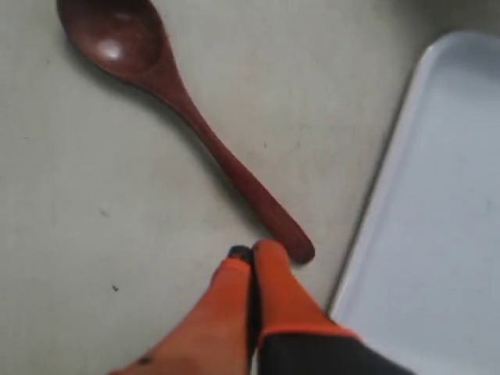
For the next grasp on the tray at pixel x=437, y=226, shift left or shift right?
Relative to my fingers, the tray at pixel x=437, y=226 is on my right.

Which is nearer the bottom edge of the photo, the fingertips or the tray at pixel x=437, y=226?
The fingertips are nearer the bottom of the photo than the tray at pixel x=437, y=226.

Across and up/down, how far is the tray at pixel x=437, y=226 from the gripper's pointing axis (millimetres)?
The in-plane displacement from the gripper axis to the tray at pixel x=437, y=226 amounts to 107 millimetres to the right and 33 millimetres down.

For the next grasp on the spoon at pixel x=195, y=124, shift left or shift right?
Relative to my fingers, the spoon at pixel x=195, y=124 is on my left.

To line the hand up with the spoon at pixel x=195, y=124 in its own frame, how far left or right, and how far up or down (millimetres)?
The alignment correction needed for the spoon at pixel x=195, y=124 in the gripper's frame is 27 millimetres to the left and 29 millimetres up.

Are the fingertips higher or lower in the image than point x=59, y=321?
The fingertips are higher in the image.

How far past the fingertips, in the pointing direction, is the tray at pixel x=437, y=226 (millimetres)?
Depth-wise, along the approach, the tray at pixel x=437, y=226 lies in front of the fingers by 94 millimetres.

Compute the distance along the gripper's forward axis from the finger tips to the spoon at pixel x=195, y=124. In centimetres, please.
For the fingertips to be even with the spoon at pixel x=195, y=124, the arm must advance 8.4 centimetres.

